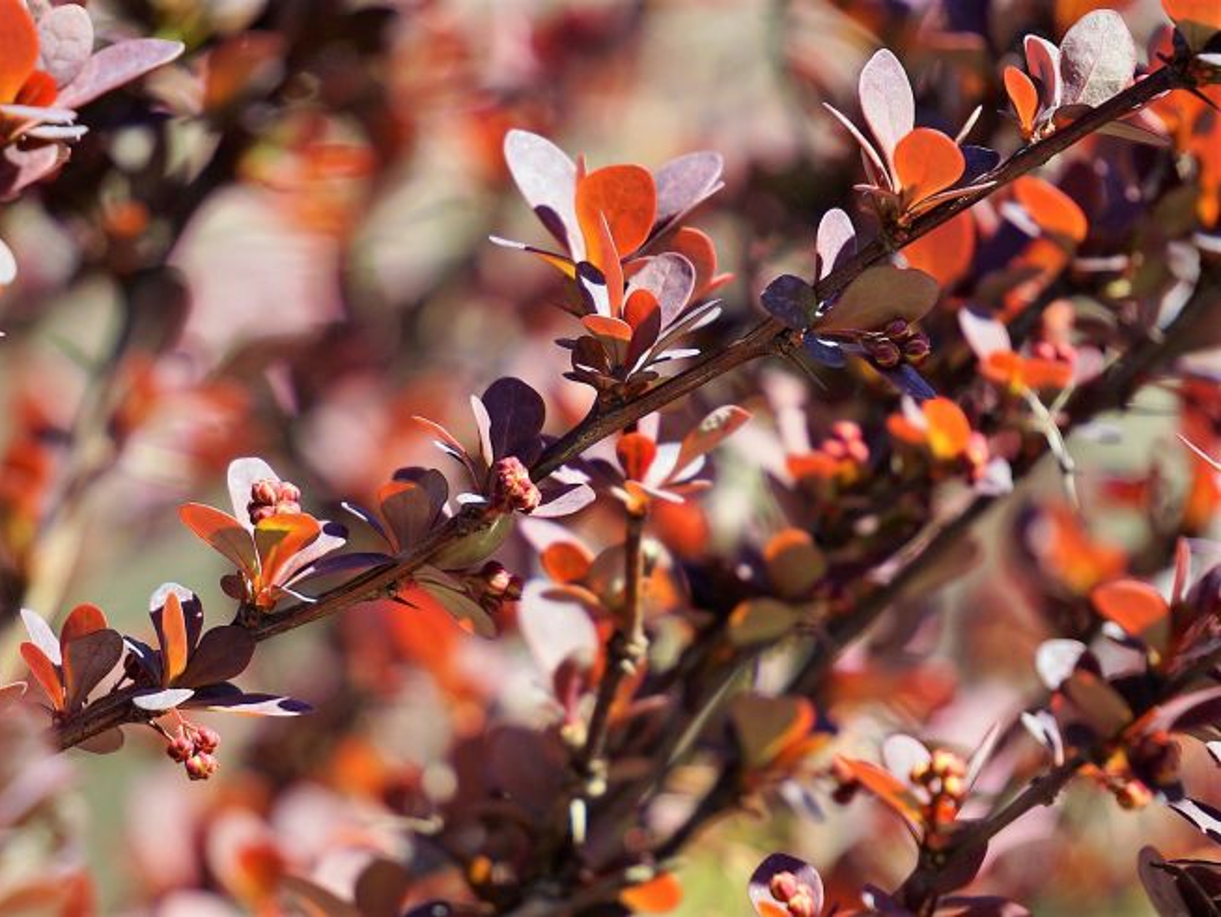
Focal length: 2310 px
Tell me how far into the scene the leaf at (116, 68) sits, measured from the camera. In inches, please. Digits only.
15.2
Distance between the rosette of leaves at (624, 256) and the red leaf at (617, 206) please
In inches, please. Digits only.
0.4
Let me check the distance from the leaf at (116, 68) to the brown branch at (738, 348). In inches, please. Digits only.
4.5
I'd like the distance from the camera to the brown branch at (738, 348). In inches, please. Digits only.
14.5
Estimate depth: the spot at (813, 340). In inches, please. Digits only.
14.5
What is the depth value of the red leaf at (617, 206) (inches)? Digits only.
15.5
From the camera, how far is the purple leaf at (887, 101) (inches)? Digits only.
14.9
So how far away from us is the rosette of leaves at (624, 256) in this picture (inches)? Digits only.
15.7
